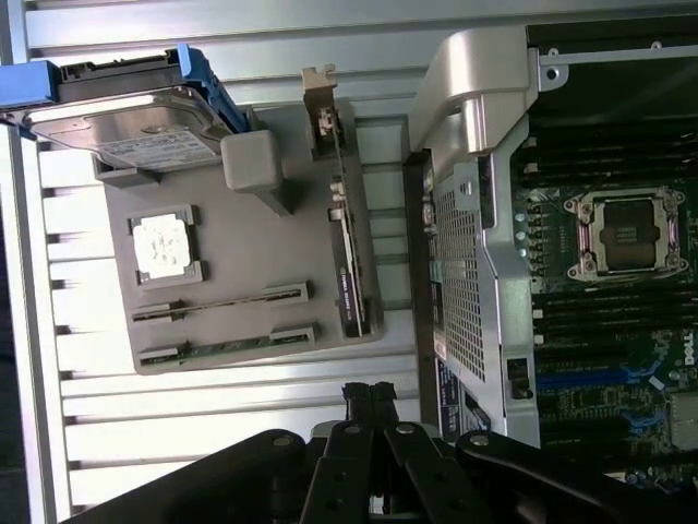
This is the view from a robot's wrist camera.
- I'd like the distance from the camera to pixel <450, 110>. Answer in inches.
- about 9.0 inches
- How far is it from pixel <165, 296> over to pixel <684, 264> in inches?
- about 17.2 inches
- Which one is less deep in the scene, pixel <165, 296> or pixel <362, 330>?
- pixel <362, 330>
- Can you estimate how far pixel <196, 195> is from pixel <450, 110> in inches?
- about 8.9 inches
